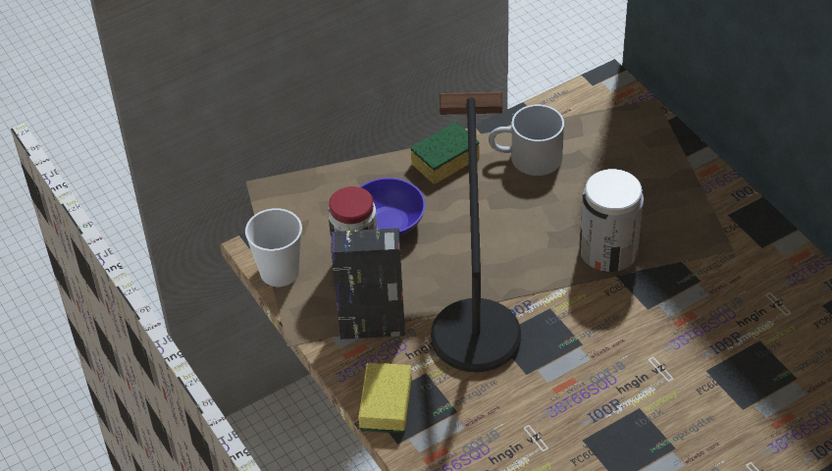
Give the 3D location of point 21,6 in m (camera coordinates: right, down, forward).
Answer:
(-1.036, -0.601, 4.351)

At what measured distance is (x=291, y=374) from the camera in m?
3.480

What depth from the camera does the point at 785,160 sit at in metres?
2.546

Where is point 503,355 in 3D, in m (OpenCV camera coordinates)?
(0.126, 0.172, 2.378)

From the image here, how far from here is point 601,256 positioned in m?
2.471

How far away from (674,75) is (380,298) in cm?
69.3

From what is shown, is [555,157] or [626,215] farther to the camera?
[555,157]

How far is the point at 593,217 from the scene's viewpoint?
2421 mm

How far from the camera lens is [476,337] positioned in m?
2.402

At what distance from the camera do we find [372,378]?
234.3 centimetres

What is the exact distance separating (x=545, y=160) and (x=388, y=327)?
404mm

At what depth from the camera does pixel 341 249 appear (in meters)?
2.290

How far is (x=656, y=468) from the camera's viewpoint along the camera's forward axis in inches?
89.16

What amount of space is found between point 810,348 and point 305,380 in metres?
1.380

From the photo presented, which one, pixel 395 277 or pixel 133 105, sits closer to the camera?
pixel 395 277

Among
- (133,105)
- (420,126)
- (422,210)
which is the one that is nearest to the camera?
(422,210)

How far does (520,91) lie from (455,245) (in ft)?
5.198
